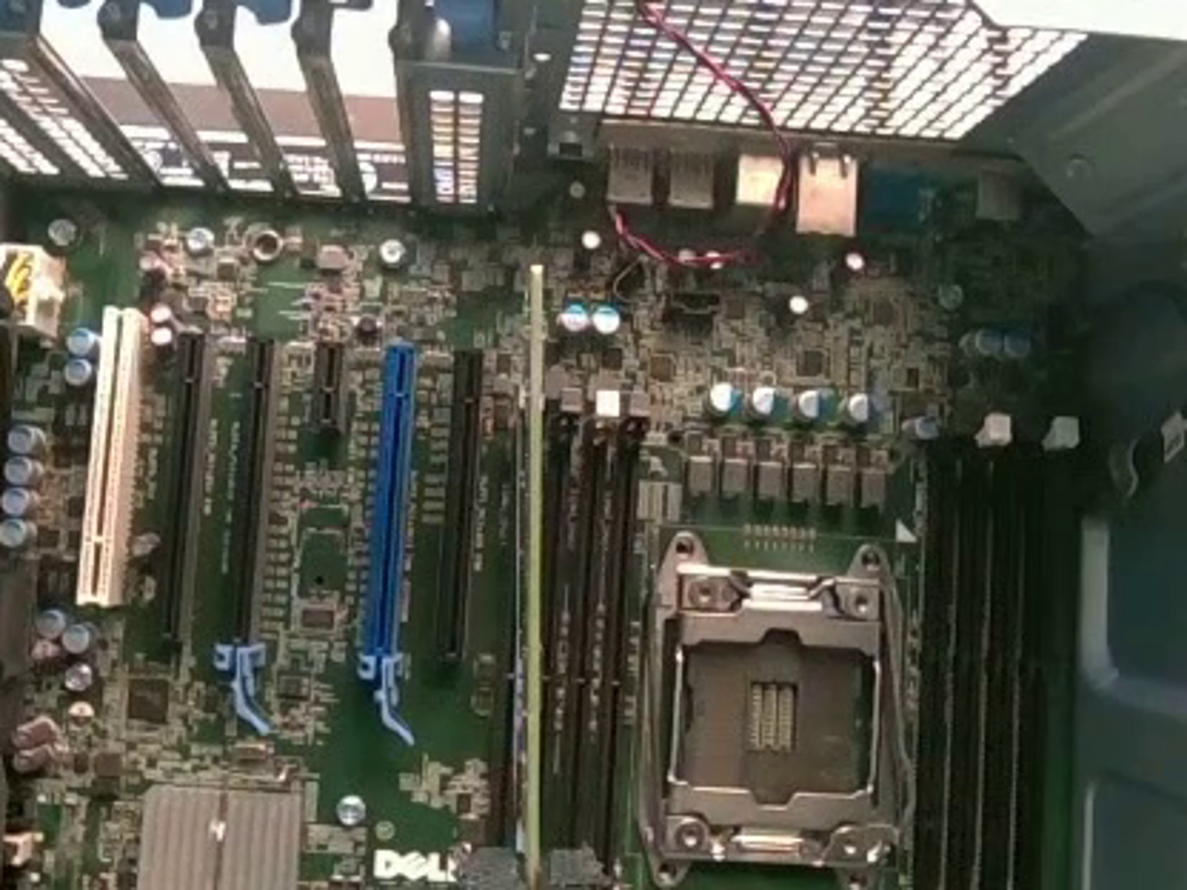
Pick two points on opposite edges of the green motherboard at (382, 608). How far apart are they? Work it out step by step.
Physical span ≈ 27.6 cm
Endpoints: (42, 606), (972, 614)
Span in pixels = √((972 - 42)² + (614 - 606)²) = 930 px
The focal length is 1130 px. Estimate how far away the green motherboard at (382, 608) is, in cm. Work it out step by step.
Distance from the camera = focal length · physical span / span in pixels = 1130 · 27.6 / 930 = 33.5 cm
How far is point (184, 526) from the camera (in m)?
0.324
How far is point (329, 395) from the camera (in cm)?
33.0
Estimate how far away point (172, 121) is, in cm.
28.2
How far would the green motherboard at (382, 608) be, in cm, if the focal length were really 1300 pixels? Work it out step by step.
Distance from the camera = focal length · physical span / span in pixels = 1300 · 27.6 / 930 = 38.6 cm
